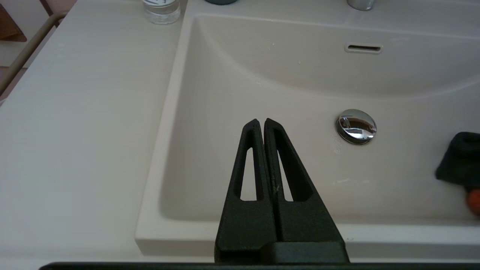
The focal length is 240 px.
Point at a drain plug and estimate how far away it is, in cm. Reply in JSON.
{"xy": [356, 125], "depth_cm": 43.1}
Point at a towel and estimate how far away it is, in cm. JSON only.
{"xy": [459, 159], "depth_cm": 38.6}
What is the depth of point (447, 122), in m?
0.427
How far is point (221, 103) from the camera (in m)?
0.407
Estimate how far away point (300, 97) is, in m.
0.475
